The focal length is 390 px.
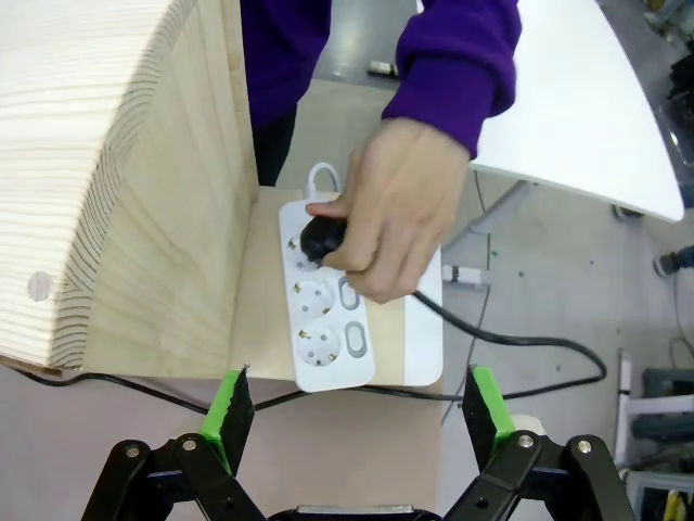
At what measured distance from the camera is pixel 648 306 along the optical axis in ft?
5.099

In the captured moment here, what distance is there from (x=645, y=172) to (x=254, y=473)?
0.840 meters

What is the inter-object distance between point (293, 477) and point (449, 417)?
1.038m

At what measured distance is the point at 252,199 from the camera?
1.279ft

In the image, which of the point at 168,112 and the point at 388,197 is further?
the point at 388,197

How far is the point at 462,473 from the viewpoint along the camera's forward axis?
1.221m

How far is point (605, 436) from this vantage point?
132.5cm

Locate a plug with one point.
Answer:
(323, 238)

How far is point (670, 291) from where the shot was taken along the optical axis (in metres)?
1.612

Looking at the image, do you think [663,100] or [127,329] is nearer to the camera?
[127,329]

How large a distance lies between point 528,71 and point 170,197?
0.725 meters

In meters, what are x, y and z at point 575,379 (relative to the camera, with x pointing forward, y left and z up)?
(1.385, -0.934, -0.451)

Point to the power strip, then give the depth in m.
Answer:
(336, 309), 0.342 m

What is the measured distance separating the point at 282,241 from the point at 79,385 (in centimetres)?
29.5

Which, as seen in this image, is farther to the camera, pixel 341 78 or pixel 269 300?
pixel 341 78

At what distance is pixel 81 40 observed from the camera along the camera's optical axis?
0.334 feet

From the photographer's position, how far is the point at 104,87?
0.098 meters

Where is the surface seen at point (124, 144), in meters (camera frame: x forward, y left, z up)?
(0.104, 0.069, 0.038)

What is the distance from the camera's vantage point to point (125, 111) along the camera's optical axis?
10.0cm
